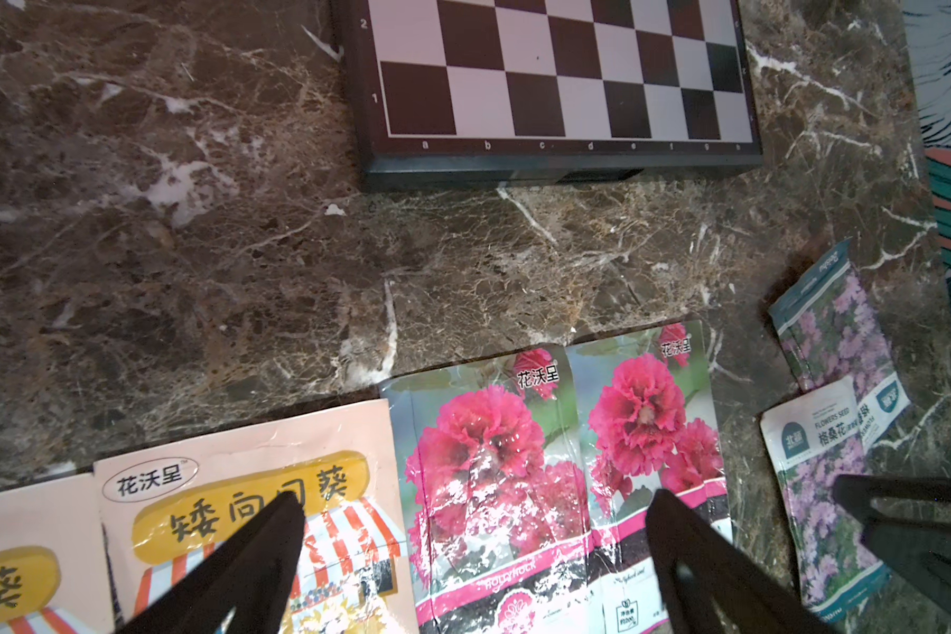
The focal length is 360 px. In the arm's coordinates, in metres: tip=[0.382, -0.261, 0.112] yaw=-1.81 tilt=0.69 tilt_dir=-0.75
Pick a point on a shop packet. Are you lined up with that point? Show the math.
Shop packet: at (179, 494)
Going straight down, the gripper lands at: (405, 437)
Gap right in the picture ≈ -0.091 m
Gap up in the picture ≈ -0.015 m
Picture right, in the arm's axes = (cos(yaw), sin(yaw)) = (cos(-1.81), sin(-1.81)) = (-0.237, -0.972)
Picture up, in the arm's axes = (-sin(yaw), cos(yaw)) = (0.972, -0.237)
Move = gap right * picture right + gap up * picture up = -0.091 * (-0.237, -0.972) + (-0.015) * (0.972, -0.237) = (0.007, 0.092) m
Target = tip + move = (0.382, -0.261) + (0.007, 0.092) = (0.389, -0.169) m
Distance to move = sqrt(0.007^2 + 0.092^2) = 0.092 m
Lined up (within 0.02 m)? 0.092 >= 0.02, so no
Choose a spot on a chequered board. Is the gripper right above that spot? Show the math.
Chequered board: at (489, 69)
Going straight down, the gripper lands at: (405, 437)
Gap right in the picture ≈ 0.032 m
Gap up in the picture ≈ 0.172 m
Picture right, in the arm's axes = (cos(yaw), sin(yaw)) = (cos(-1.81), sin(-1.81)) = (-0.237, -0.972)
Picture up, in the arm's axes = (-sin(yaw), cos(yaw)) = (0.972, -0.237)
Move = gap right * picture right + gap up * picture up = 0.032 * (-0.237, -0.972) + 0.172 * (0.972, -0.237) = (0.160, -0.072) m
Target = tip + move = (0.382, -0.261) + (0.160, -0.072) = (0.542, -0.333) m
Distance to move = sqrt(0.160^2 + (-0.072)^2) = 0.175 m
Lined up (within 0.02 m)? 0.175 >= 0.02, so no
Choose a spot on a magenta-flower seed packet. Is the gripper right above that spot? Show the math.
Magenta-flower seed packet: at (486, 434)
Going straight down, the gripper lands at: (405, 437)
Gap right in the picture ≈ 0.044 m
Gap up in the picture ≈ -0.002 m
Picture right, in the arm's axes = (cos(yaw), sin(yaw)) = (cos(-1.81), sin(-1.81)) = (-0.237, -0.972)
Picture up, in the arm's axes = (-sin(yaw), cos(yaw)) = (0.972, -0.237)
Move = gap right * picture right + gap up * picture up = 0.044 * (-0.237, -0.972) + (-0.002) * (0.972, -0.237) = (-0.012, -0.042) m
Target = tip + move = (0.382, -0.261) + (-0.012, -0.042) = (0.370, -0.303) m
Distance to move = sqrt((-0.012)^2 + (-0.042)^2) = 0.044 m
Lined up (within 0.02 m)? 0.044 >= 0.02, so no
